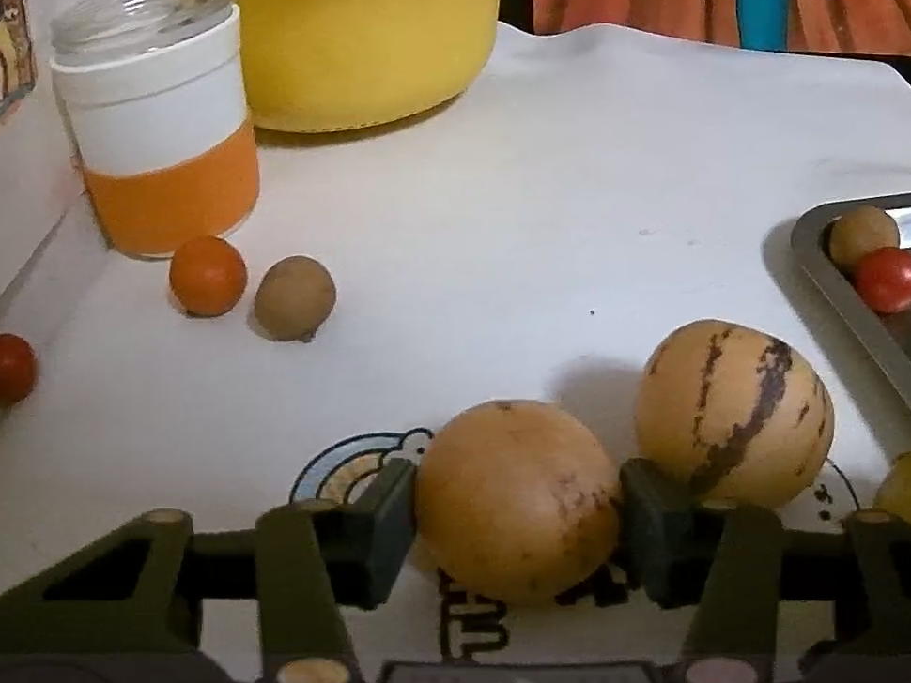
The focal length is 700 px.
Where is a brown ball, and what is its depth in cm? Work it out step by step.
Location: (294, 296)
Edges: (267, 333), (320, 264)
Size in the image = sqrt((320 - 267)^2 + (333 - 264)^2) = 87 px
Actual size ≈ 3.0 cm
Distance = focal length * actual size / size in the image = 700 * 3.0 / 87 = 24.1 cm
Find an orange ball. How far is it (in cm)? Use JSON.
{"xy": [206, 276], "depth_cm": 23.2}
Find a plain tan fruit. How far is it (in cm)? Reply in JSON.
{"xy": [518, 492], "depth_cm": 13.3}
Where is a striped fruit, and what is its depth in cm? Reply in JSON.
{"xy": [733, 411], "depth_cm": 14.1}
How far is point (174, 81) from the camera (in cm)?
23.1
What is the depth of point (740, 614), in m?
0.07
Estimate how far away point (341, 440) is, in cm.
19.5
